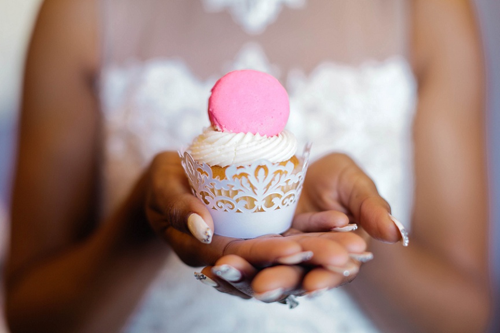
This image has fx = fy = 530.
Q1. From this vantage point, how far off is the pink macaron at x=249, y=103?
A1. 313 mm

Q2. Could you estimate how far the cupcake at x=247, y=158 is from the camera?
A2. 299 mm

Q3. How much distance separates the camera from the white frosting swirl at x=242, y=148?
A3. 301 mm

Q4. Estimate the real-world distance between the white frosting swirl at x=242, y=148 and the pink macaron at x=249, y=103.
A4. 29 mm

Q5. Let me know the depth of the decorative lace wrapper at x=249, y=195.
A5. 295 mm

